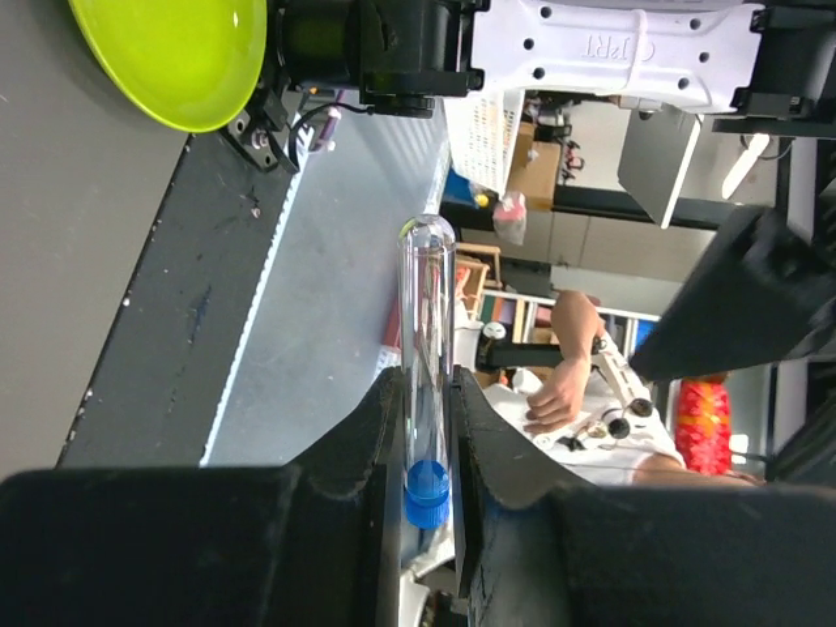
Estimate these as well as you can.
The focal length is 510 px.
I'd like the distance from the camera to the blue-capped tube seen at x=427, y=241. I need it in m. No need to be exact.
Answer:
0.11
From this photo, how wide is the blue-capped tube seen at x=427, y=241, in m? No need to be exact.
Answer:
0.01
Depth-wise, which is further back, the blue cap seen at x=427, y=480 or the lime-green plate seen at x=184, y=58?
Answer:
lime-green plate
